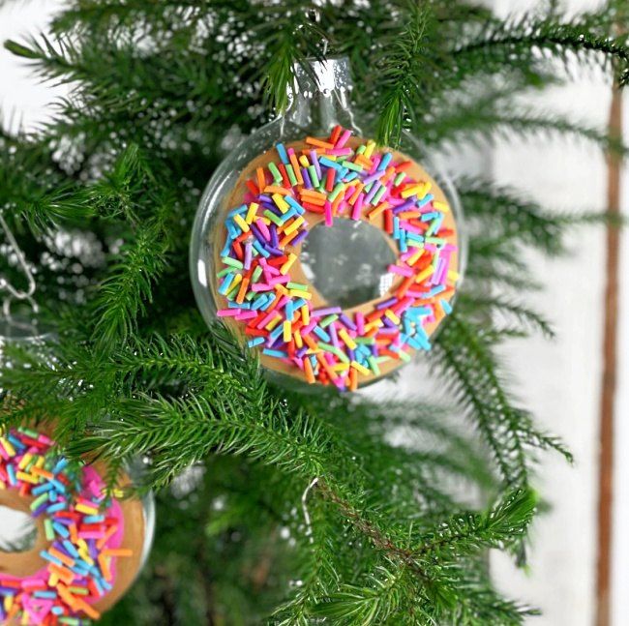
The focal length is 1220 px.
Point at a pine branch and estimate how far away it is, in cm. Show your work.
Pixel: (488, 399)
Opposite edges: (447, 325), (526, 482)
Size in the image = sqrt((526 - 447)**2 + (482 - 325)**2) = 176 px
Physical size ~ 5.7 cm
Distance = focal length * physical size / size in the image = 1220 * 5.7 / 176 = 39.5 cm
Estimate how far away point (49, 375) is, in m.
0.326
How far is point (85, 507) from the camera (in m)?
0.350
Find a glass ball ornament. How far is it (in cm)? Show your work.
Pixel: (329, 240)
Opposite edges: (297, 66), (352, 388)
Size in the image = sqrt((352 - 297)**2 + (388 - 66)**2) = 327 px
Physical size ~ 9.1 cm
Distance = focal length * physical size / size in the image = 1220 * 9.1 / 327 = 34.0 cm
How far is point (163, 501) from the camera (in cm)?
45.8
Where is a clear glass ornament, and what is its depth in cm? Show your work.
Pixel: (323, 252)
Opposite edges: (300, 379), (326, 60)
Size in the image = sqrt((326 - 300)**2 + (379 - 60)**2) = 320 px
Physical size ~ 9.1 cm
Distance = focal length * physical size / size in the image = 1220 * 9.1 / 320 = 34.7 cm
